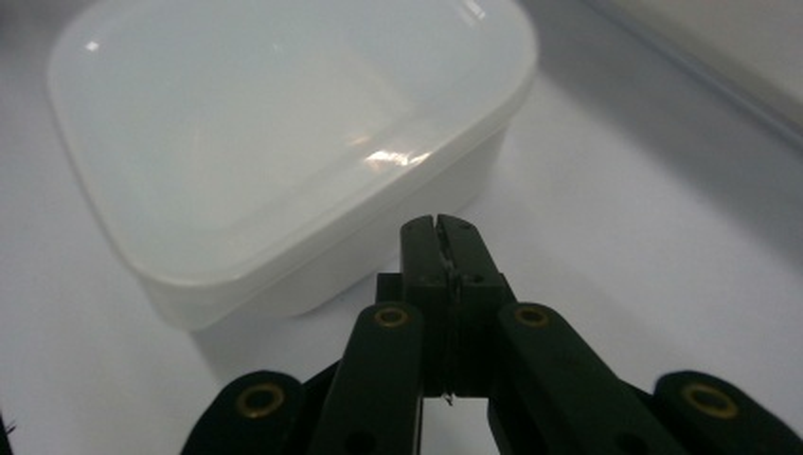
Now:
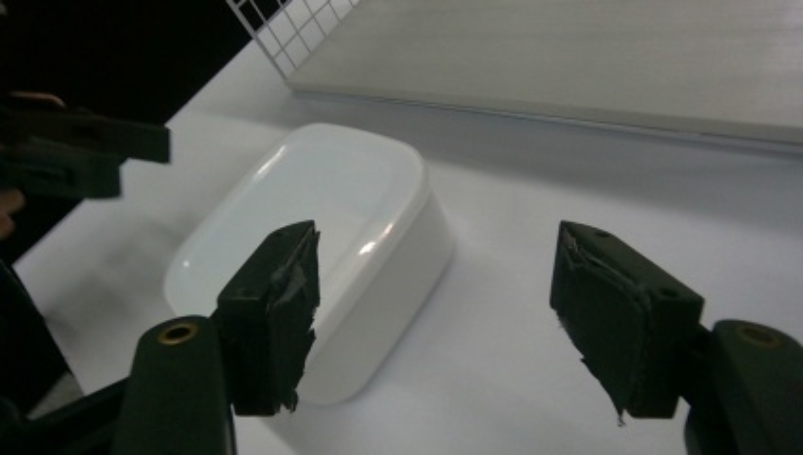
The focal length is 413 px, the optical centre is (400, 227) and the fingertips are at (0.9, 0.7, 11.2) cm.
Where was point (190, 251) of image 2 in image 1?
[99, 26]
